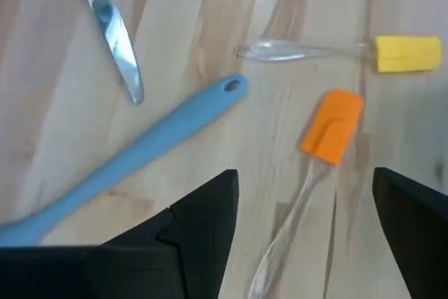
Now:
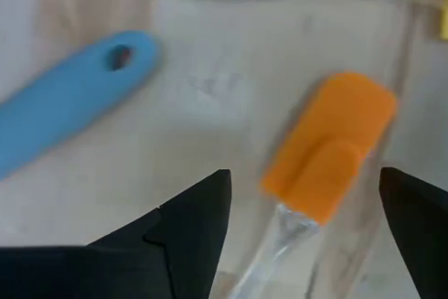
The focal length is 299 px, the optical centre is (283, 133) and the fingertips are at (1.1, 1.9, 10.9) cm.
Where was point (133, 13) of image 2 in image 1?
[231, 70]
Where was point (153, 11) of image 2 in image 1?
[242, 69]
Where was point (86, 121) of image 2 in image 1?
[212, 118]
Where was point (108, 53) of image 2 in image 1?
[227, 84]
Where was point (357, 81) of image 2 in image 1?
[342, 92]
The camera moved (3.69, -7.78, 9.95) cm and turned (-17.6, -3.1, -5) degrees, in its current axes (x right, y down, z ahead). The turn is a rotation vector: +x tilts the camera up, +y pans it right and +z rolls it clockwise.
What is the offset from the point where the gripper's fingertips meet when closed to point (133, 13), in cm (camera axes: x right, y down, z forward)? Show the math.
Match in image 1: (231, 70)
Lens distortion: small
With the camera's turn undone = (231, 70) rotated by (17.6, 3.1, 5) degrees = (253, -39)
Shift in x = 253 - 133 = 120 px
Pixels from centre = 253 - 283 = -30 px
Depth = (focal length * move right - pixels from centre * move ahead) / shift = (299 * 3.69 - (-30) * 9.95) / 120 = (1103.31 - (-298.5)) / 120 = 1401.81 / 120 = 11.7 cm
Right of the camera ~ -6.0 cm
Down from the camera ~ -4.8 cm
Offset = (right, down, depth) - fingertips = (-6.0, -4.8, 11.7) - (1.1, 1.9, 10.9) = (-7.1, -6.7, 0.8) cm
Between the fingers? no
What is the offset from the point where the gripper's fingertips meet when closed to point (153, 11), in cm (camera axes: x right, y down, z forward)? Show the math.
Match in image 1: (242, 69)
Lens distortion: small
With the camera's turn undone = (242, 69) rotated by (17.6, 3.1, 5) degrees = (265, -40)
Shift in x = 265 - 153 = 112 px
Pixels from centre = 265 - 283 = -18 px
Depth = (focal length * move right - pixels from centre * move ahead) / shift = (299 * 3.69 - (-18) * 9.95) / 112 = (1103.31 - (-179.1)) / 112 = 1282.41 / 112 = 11.5 cm
Right of the camera = (x - centre x) * depth / focal length = (153 - 283) * 11.5 / 299 = -5.0 cm
Down from the camera = (y - centre y) * depth / focal length = (11 - 133) * 11.5 / 299 = -4.7 cm
Offset = (right, down, depth) - fingertips = (-5.0, -4.7, 11.5) - (1.1, 1.9, 10.9) = (-6.1, -6.6, 0.6) cm
Between the fingers? no
